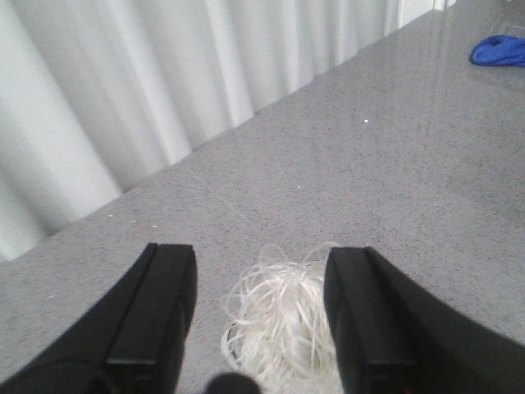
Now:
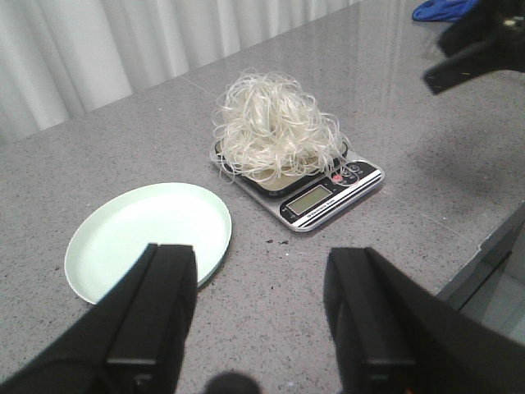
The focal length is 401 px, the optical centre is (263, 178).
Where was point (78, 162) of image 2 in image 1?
[47, 331]
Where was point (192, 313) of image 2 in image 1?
on the gripper
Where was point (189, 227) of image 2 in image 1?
out of view
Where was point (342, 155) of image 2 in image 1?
hidden
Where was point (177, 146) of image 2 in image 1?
hidden
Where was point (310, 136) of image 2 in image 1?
hidden
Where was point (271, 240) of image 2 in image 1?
out of view
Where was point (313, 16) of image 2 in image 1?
[342, 56]
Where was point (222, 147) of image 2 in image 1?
[239, 355]
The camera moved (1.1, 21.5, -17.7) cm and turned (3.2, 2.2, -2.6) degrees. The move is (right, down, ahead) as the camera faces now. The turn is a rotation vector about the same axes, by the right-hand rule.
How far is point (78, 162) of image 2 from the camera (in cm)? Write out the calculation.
Match in image 1: (47, 331)
Lens distortion: small
With the camera's turn undone = (47, 331) rotated by (-3.2, -2.2, 2.6) degrees = (14, 350)
Parallax in y = 350 - 162 = 188 px
Pixels from centre = 350 - 178 = 172 px
Depth = (focal length × move down - pixels from centre × move ahead) / parallax = (401 × 21.5 - 172 × (-17.7)) / 188 = (8621.5 - (-3044.4)) / 188 = 11665.9 / 188 = 62.1 cm
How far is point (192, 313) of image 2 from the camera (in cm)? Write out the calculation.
Match in image 1: it moves with the camera, so can't triangulate
Depth ≈ 11.0 cm
